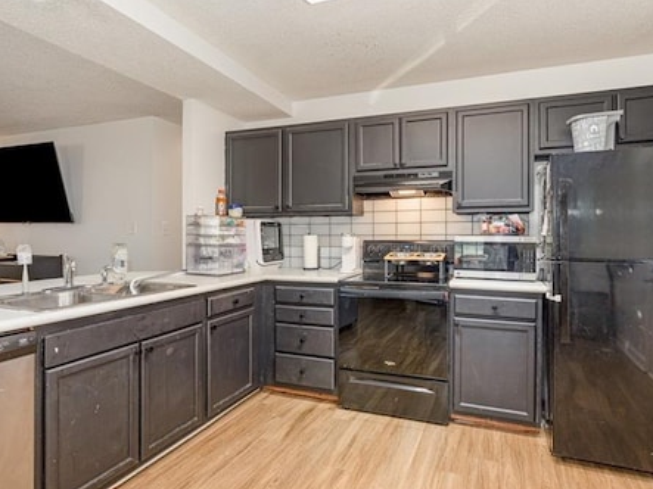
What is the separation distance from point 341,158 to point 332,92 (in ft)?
2.19

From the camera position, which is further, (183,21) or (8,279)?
(8,279)

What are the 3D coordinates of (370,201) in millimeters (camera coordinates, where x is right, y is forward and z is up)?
(392, 3294, 378)

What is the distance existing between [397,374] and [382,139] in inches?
69.2

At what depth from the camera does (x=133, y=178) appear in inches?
173

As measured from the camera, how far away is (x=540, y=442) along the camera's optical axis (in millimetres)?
2191

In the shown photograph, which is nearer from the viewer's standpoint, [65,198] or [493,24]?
[493,24]

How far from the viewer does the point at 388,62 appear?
8.93ft

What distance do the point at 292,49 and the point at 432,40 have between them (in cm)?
91

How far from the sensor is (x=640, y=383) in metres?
1.82

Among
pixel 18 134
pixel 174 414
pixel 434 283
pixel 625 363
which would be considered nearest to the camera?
pixel 625 363

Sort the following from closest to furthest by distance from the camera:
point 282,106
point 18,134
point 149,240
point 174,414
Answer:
1. point 174,414
2. point 282,106
3. point 149,240
4. point 18,134

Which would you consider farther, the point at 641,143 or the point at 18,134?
the point at 18,134

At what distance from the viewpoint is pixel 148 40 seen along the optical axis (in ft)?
7.21

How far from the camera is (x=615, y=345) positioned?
187 cm

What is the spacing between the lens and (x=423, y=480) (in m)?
1.89

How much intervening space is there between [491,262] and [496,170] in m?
0.67

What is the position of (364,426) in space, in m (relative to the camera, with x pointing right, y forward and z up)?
(0.25, 2.46, -1.16)

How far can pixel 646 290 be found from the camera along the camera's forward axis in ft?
5.93

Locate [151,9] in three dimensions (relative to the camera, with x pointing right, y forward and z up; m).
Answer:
(-0.92, 2.09, 1.24)

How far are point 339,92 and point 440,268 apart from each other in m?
1.76

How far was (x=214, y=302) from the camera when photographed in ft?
8.25

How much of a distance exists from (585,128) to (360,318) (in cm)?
185
